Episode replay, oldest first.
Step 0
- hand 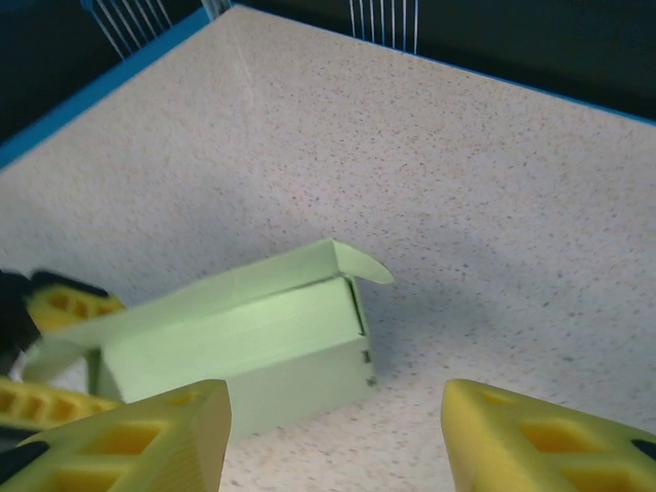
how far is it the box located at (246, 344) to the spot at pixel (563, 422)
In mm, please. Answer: About 165 millimeters.
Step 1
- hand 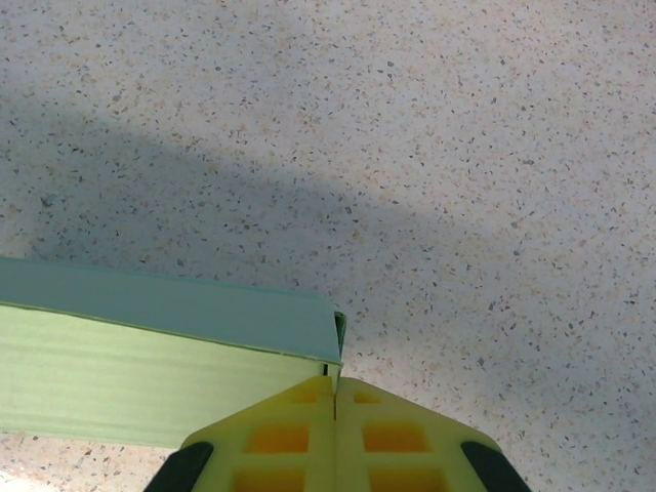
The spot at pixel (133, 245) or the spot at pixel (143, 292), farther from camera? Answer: The spot at pixel (133, 245).
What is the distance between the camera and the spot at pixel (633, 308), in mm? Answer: About 235 millimeters.
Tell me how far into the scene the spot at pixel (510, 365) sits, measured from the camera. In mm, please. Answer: About 220 millimeters.
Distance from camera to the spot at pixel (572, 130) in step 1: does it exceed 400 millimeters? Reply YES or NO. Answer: NO.
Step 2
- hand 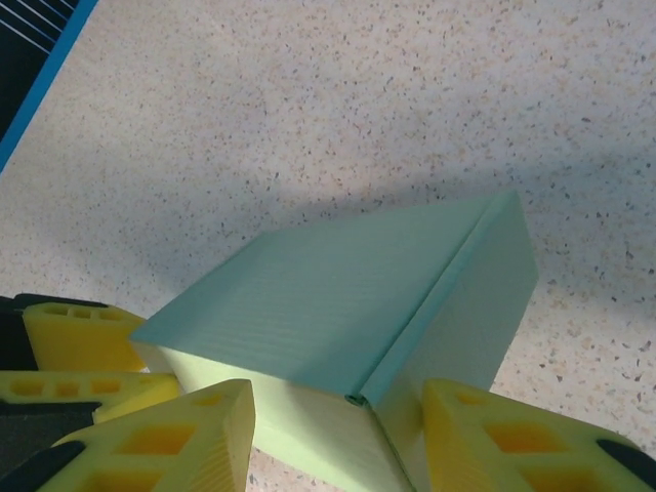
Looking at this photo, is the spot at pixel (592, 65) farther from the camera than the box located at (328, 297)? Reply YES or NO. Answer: YES.
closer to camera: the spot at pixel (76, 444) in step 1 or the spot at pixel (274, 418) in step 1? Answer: The spot at pixel (274, 418) in step 1.
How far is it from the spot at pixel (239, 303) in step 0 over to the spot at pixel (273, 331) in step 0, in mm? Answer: About 23 millimeters.
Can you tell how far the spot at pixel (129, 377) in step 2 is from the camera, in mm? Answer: About 153 millimeters.
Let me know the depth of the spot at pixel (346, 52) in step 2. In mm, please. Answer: About 301 millimeters.
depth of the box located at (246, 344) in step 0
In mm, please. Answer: About 211 millimeters.
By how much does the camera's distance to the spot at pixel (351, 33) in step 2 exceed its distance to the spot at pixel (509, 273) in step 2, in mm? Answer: About 168 millimeters.
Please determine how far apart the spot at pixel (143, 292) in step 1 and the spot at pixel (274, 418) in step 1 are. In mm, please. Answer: About 52 millimeters.
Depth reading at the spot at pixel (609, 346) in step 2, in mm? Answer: About 178 millimeters.
